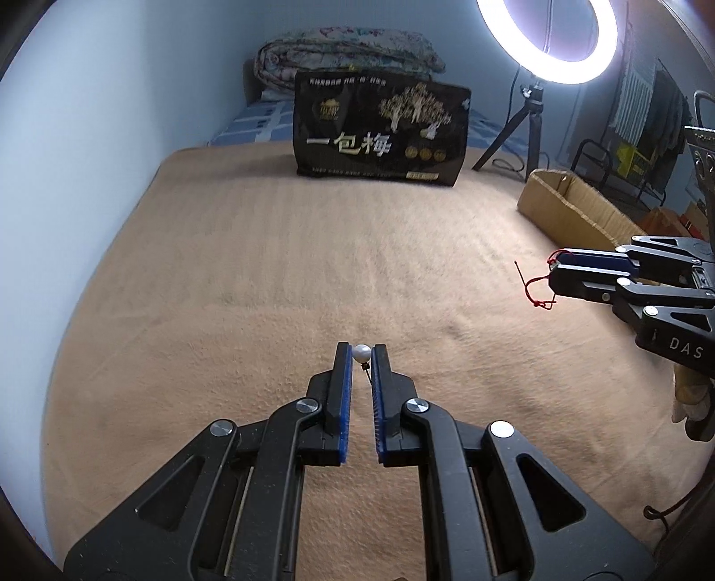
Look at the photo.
1. Estimate the real-world distance between pixel 498,305 and pixel 253,113. Measure in cm.
89.2 centimetres.
2. Which has the larger distance to the camera, pixel 253,113 or pixel 565,441?
Pixel 253,113.
3. please estimate depth for pixel 562,165
Measure in cm.
170.1 centimetres.
